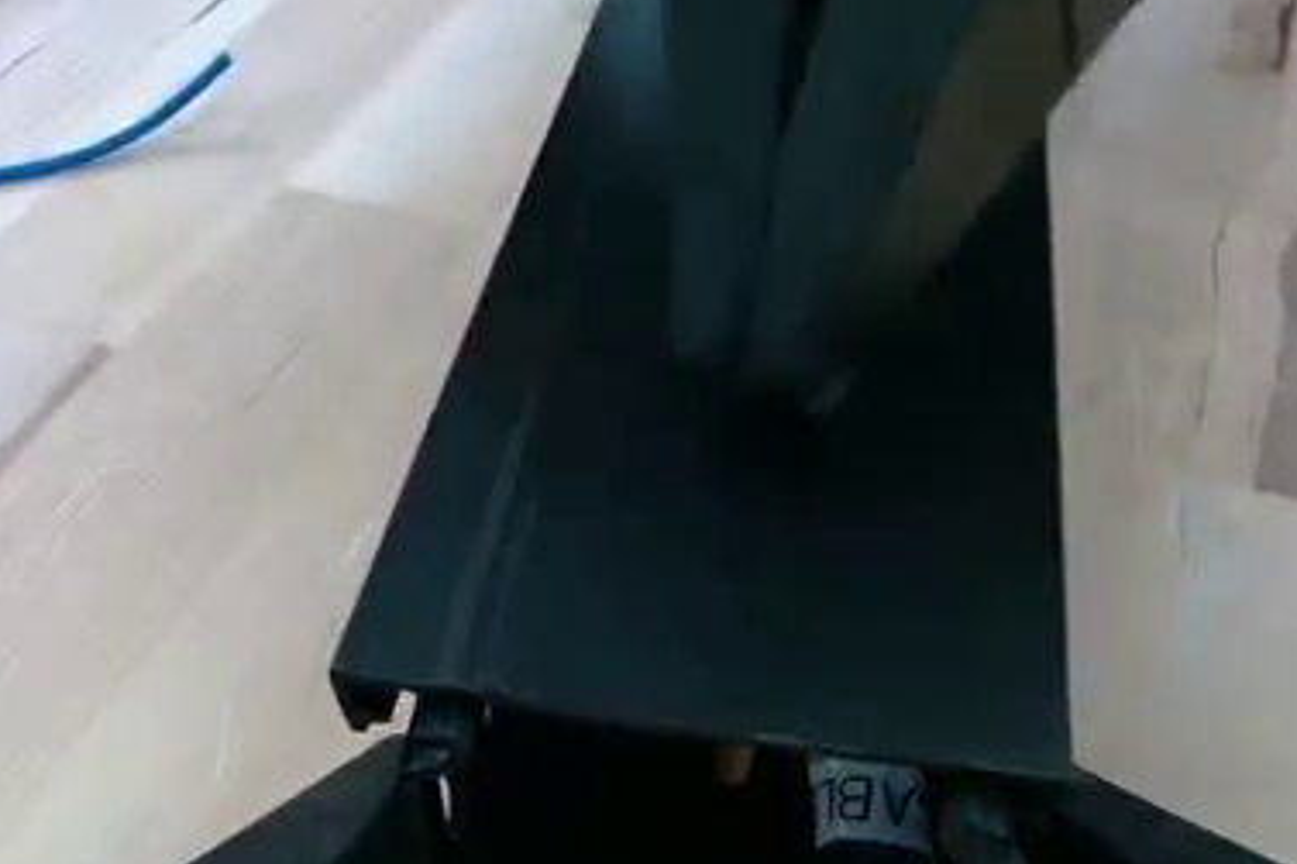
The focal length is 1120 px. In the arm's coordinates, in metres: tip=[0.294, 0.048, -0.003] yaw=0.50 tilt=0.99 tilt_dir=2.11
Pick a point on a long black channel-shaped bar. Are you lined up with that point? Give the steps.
Long black channel-shaped bar: at (744, 562)
Going straight down, the gripper lands at: (714, 795)
Error right in the image ≈ 0.003 m
Error up in the image ≈ 0.008 m
Image right, in the arm's axes = (cos(yaw), sin(yaw)) = (cos(0.50), sin(0.50)) = (0.878, 0.479)
Image up, in the arm's axes = (-sin(yaw), cos(yaw)) = (-0.479, 0.878)
Move = error right × image right + error up × image up = 0.003 × (0.878, 0.479) + 0.008 × (-0.479, 0.878) = (-0.001, 0.008) m
New position = tip + move = (0.294, 0.048) + (-0.001, 0.008) = (0.293, 0.056) m
Length of the move = √((-0.001)² + 0.008²) = 0.008 m
Lined up (within 0.02 m)? 0.008 < 0.02, so yes
